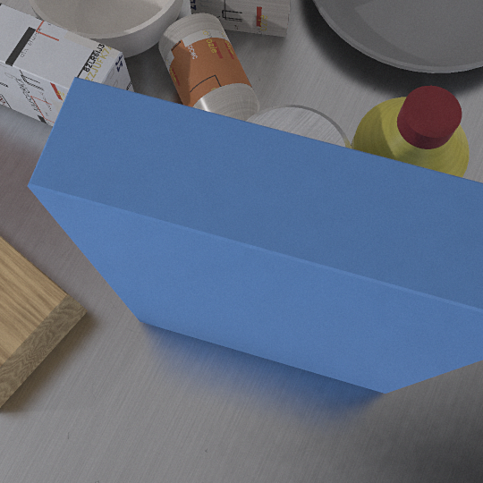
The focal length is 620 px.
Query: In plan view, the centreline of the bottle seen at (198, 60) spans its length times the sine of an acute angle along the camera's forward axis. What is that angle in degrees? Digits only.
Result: 67
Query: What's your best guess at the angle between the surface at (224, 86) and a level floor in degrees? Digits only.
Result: 5
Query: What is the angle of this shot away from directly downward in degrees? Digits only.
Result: 18
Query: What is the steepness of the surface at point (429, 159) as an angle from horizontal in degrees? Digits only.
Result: 53
